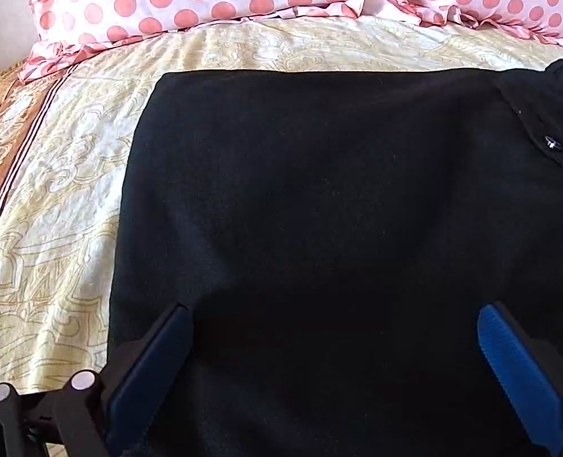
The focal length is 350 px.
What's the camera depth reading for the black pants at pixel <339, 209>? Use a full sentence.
The depth of the black pants at pixel <339, 209> is 129 millimeters.
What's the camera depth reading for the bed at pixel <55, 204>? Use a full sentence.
The depth of the bed at pixel <55, 204> is 178 millimeters.
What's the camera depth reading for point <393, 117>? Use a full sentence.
The depth of point <393, 117> is 151 millimeters.
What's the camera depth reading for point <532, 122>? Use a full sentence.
The depth of point <532, 122> is 151 millimeters.
